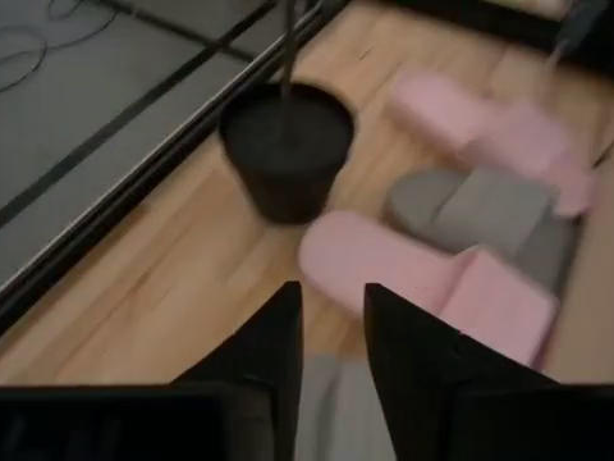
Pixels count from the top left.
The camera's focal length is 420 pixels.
Input: Checking: how far is the point at (374, 425) from the point at (334, 387)? Report lengths in mm.
Output: 36
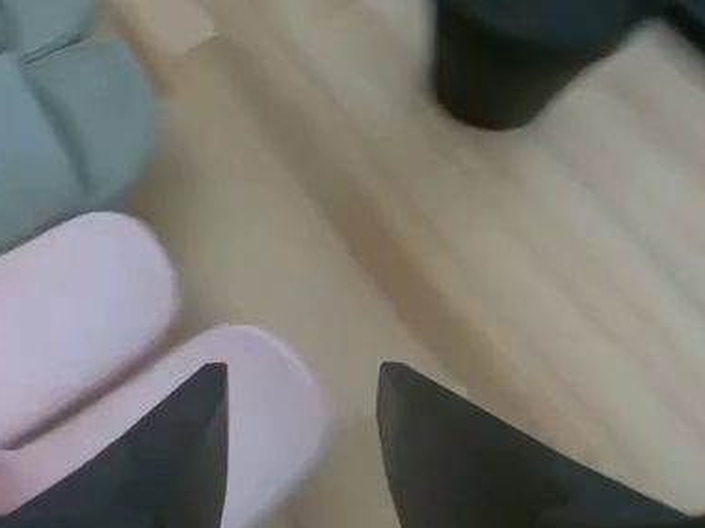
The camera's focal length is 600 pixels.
Input: Checking: how far is the point at (685, 58) from the point at (369, 343)? Report lengths in mm.
Output: 293
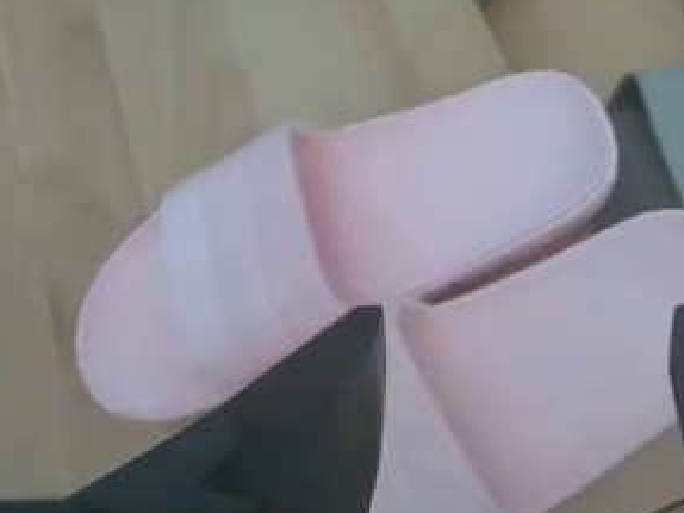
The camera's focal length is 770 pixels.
Input: Checking: how far is the point at (568, 15) from the point at (141, 340)? Report lengths in mm.
Output: 289
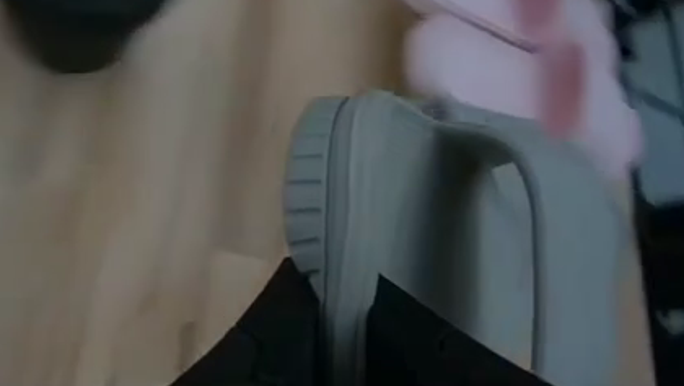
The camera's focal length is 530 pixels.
Input: Checking: how far is the point at (207, 297) from the point at (430, 329)? Report lengths in mm.
Output: 288
